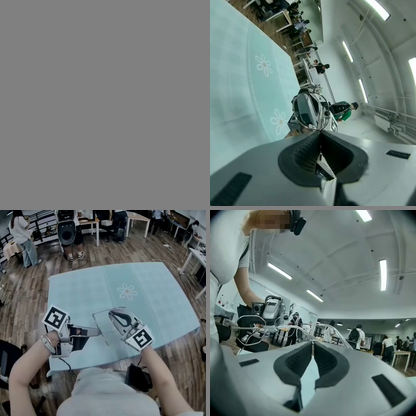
depth from camera for point (315, 76)
[a] 1.94m
[b] 1.24m
[a] 1.94m
Point (335, 99) vs point (343, 129): is the first one farther from the camera?
[a] Yes
[b] No
[a] Yes
In terms of distance from the camera, does point (322, 38) exceed point (384, 103)?
[a] No
[b] Yes
[b] Yes
Work out how far point (279, 114) is from the camera's viewpoint.
[a] 0.15m
[b] 0.68m
[c] 0.25m
[d] 0.41m
[d] 0.41m
How much is the distance from point (335, 99) to point (384, 103)?
[a] 1.67m
[b] 2.40m
[c] 0.81m
[d] 1.17m
[b] 2.40m
Tell me the distance from the viewpoint to point (286, 42).
[a] 2.69m
[b] 4.68m
[c] 1.55m
[d] 0.89m
[a] 2.69m
Between point (315, 76) and point (279, 114), what's the distance?
[a] 3.62m
[b] 1.75m
[c] 7.51m
[b] 1.75m
